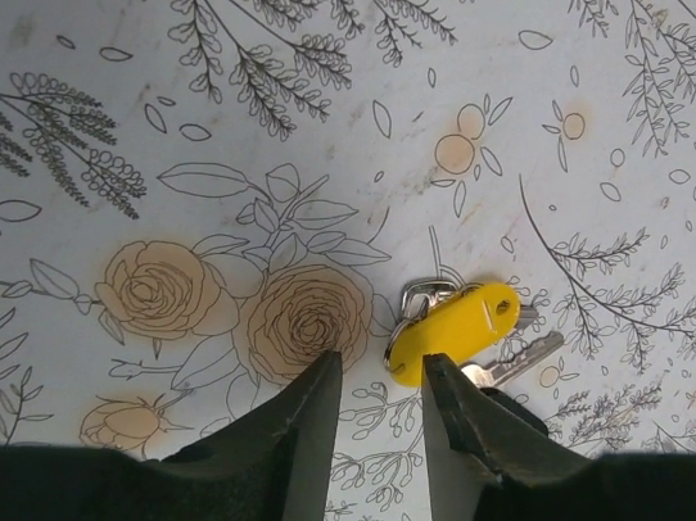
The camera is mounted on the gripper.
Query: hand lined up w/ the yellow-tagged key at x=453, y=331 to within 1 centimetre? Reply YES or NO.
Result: NO
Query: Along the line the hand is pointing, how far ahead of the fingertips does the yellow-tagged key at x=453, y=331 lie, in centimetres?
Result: 1.2 centimetres forward.
